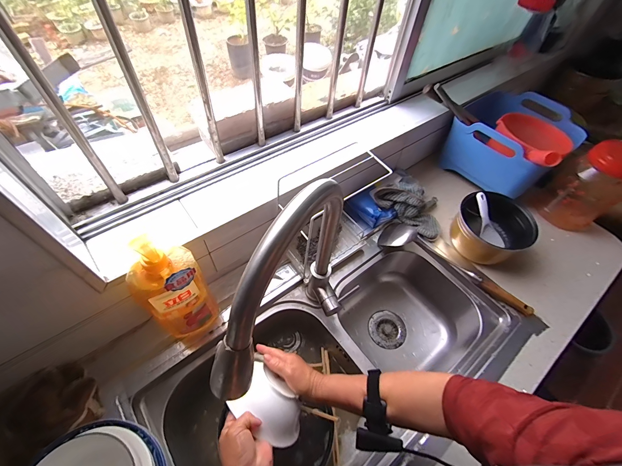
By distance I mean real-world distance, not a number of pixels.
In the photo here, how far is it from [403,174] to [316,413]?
0.681 meters

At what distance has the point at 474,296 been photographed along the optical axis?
73.0 cm

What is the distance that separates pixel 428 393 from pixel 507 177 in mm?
692

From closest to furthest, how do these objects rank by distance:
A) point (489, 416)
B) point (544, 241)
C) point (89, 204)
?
point (489, 416), point (89, 204), point (544, 241)

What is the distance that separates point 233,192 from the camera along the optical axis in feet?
2.029

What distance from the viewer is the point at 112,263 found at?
50.1 cm

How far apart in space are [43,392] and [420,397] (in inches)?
25.13

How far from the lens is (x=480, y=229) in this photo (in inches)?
30.09

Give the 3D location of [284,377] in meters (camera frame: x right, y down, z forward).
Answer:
(-0.045, 0.249, 0.501)

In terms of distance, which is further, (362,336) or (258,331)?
(362,336)

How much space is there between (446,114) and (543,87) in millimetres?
754

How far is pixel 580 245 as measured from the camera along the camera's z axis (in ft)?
2.655

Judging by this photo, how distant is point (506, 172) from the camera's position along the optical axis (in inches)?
32.27

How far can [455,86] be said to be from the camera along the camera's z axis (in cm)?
115.5

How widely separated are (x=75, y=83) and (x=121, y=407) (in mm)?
1351

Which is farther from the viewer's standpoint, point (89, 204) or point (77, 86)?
point (77, 86)

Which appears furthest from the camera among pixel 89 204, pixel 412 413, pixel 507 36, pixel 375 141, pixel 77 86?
pixel 77 86

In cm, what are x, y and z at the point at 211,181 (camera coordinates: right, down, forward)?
(-21.7, -11.4, 63.6)

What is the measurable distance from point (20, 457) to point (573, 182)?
4.311 feet

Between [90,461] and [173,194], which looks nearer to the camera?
[90,461]

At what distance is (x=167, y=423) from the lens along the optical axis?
22.23 inches

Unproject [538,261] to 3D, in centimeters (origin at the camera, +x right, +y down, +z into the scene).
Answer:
(60.2, 7.5, 76.9)

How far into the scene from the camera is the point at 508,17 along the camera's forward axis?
99.6 cm
